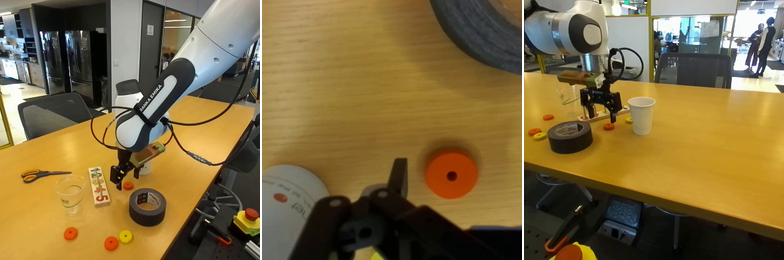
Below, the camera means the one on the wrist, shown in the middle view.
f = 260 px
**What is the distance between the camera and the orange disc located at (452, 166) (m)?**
0.18 metres

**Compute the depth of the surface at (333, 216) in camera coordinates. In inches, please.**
4 inches

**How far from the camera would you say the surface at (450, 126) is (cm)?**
18 centimetres

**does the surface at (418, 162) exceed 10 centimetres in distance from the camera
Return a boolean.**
true

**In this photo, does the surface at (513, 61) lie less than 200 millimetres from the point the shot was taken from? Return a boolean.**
true

